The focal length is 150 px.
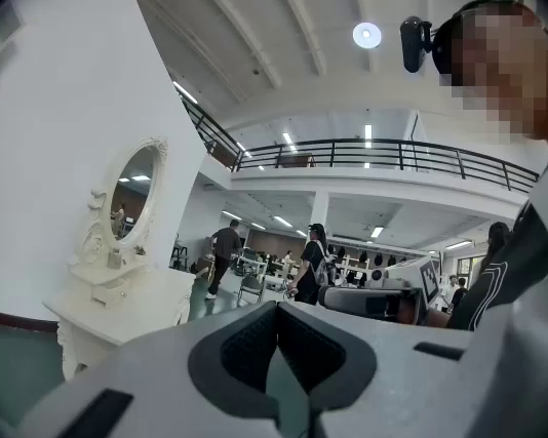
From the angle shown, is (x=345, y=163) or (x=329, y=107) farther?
(x=329, y=107)

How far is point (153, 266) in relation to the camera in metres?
0.892

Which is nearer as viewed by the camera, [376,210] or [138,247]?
[138,247]

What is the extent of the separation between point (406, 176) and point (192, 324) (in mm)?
3100

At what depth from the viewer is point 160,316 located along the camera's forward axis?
0.483 metres

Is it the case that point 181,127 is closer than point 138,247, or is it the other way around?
point 138,247

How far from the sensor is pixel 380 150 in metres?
2.746

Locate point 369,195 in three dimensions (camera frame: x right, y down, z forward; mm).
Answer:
(1615, -412, 2374)

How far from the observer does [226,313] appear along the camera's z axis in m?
0.081

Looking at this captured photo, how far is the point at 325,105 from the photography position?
139.63 inches

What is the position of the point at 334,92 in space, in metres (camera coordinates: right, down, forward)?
(1.607, -3.420, 3.406)

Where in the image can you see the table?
(138, 310)

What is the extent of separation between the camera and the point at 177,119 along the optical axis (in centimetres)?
121.1

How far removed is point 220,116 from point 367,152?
206.48 inches

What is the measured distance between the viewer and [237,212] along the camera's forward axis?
16.621 feet

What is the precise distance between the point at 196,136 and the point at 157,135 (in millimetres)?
867

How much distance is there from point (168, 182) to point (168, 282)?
2.568ft

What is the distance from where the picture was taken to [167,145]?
2.681 ft
